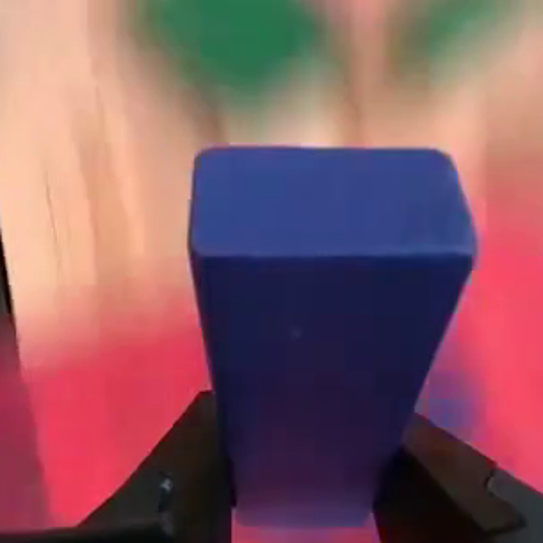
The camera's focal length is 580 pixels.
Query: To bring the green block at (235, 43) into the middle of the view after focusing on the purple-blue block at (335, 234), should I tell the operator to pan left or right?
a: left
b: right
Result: a: left
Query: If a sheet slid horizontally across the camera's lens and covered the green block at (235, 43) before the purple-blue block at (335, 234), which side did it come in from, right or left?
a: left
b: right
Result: a: left
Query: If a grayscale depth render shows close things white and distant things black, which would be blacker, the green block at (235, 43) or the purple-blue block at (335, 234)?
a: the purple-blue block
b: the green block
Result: b: the green block
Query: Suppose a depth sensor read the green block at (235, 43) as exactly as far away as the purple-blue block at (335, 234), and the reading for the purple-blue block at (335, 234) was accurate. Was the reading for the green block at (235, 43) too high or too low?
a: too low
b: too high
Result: a: too low
